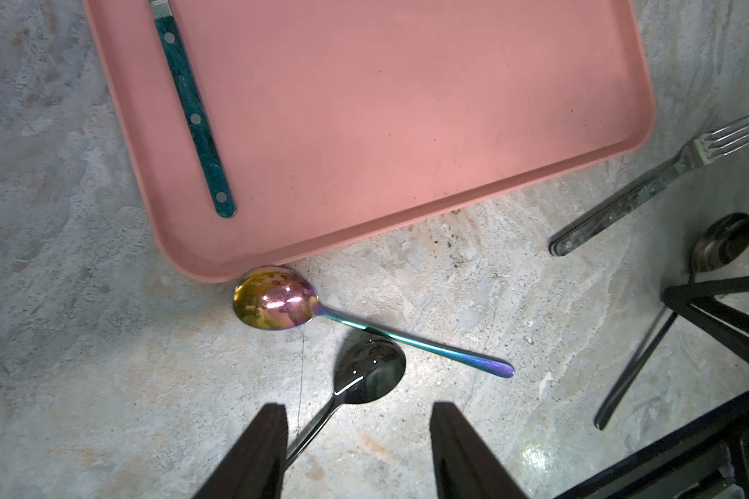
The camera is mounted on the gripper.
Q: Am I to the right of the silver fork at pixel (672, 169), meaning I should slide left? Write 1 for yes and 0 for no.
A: 0
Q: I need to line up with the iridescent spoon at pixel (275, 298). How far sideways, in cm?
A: 5.0 cm to the left
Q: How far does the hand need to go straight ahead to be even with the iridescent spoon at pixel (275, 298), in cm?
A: 8.1 cm
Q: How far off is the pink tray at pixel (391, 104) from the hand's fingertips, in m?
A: 0.189 m
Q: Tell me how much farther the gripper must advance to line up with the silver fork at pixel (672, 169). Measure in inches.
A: 7.4 in
